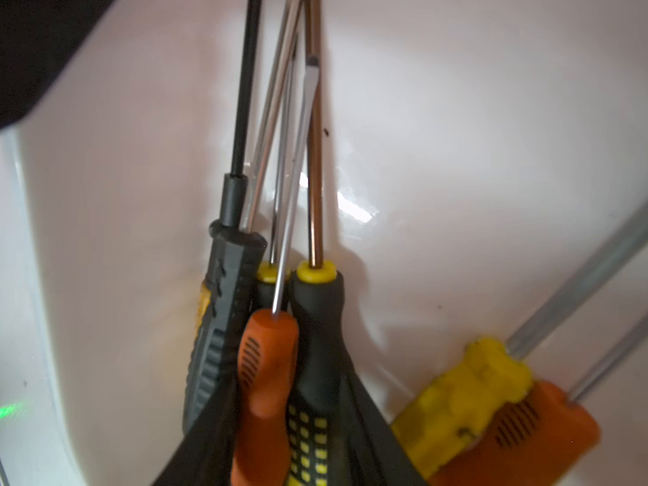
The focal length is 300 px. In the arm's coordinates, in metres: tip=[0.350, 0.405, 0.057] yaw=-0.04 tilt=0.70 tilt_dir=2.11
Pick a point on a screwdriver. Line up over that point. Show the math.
Screwdriver: at (446, 418)
Going straight down, the gripper lands at: (296, 389)
Gap right in the picture ≈ 0.043 m
Gap up in the picture ≈ -0.006 m
Picture right, in the arm's axes = (cos(yaw), sin(yaw)) = (cos(-0.04), sin(-0.04)) = (0.999, -0.040)
Picture up, in the arm's axes = (-sin(yaw), cos(yaw)) = (0.040, 0.999)
Move = gap right × picture right + gap up × picture up = 0.043 × (0.999, -0.040) + (-0.006) × (0.040, 0.999) = (0.043, -0.008) m
Goal = tip + move = (0.350, 0.405) + (0.043, -0.008) = (0.393, 0.397) m
Distance to move = √(0.043² + (-0.008)²) = 0.044 m
Already lined up (within 0.02 m)? 0.044 ≥ 0.02, so no
